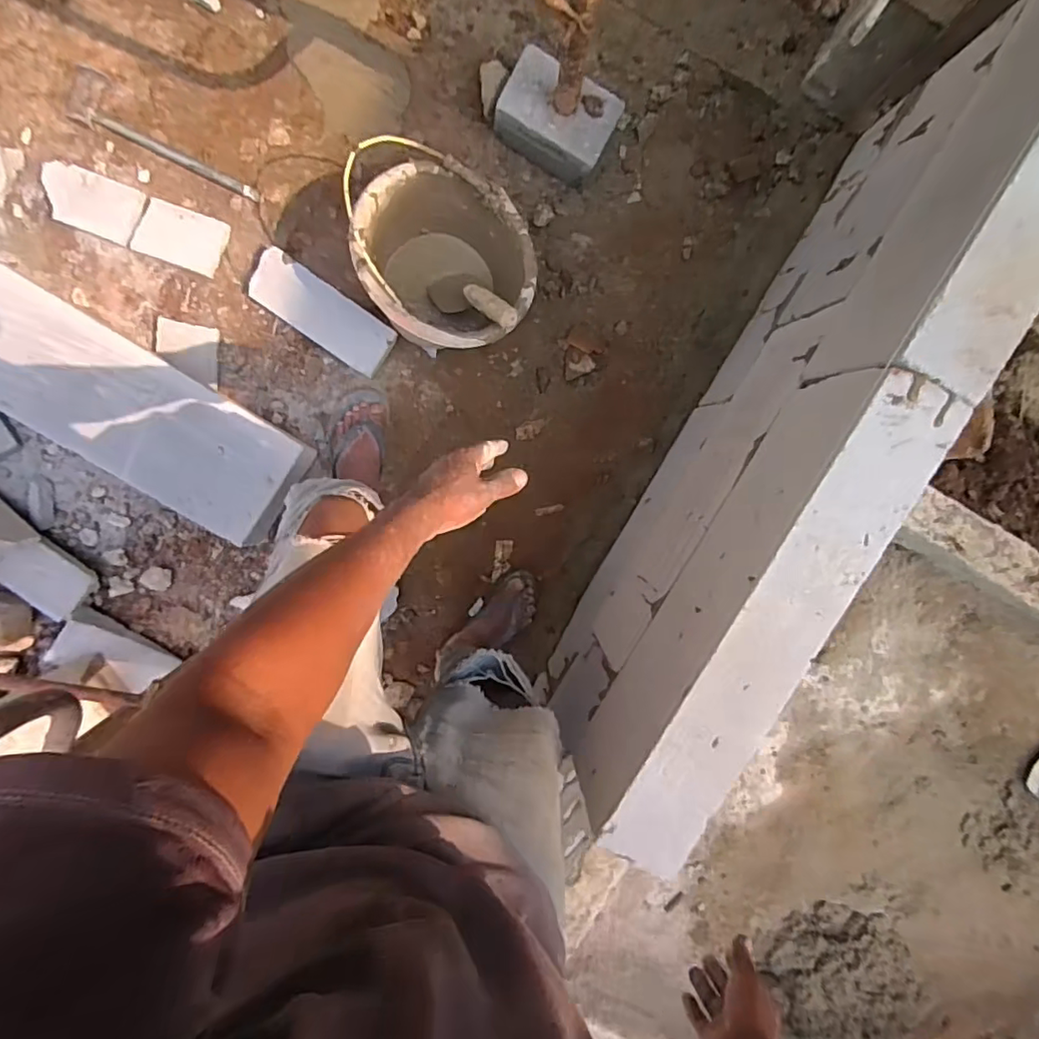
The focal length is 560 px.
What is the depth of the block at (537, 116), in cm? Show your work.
Opposite edges: (503, 85), (605, 148)
Real size ~ 22.8 cm
Apparent size = sqrt((605 - 503)**2 + (148 - 85)**2) = 120 px
Distance = focal length * real size / apparent size = 560 * 22.8 / 120 = 106.4 cm
